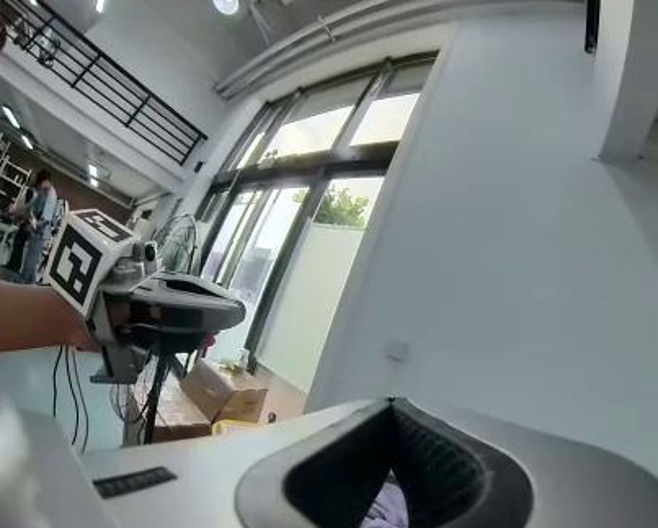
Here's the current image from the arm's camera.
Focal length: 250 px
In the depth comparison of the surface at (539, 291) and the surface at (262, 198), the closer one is the surface at (539, 291).
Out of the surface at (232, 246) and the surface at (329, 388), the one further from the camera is the surface at (232, 246).
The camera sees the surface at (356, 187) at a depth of 2.0 meters.
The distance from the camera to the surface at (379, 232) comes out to 1.3 meters.
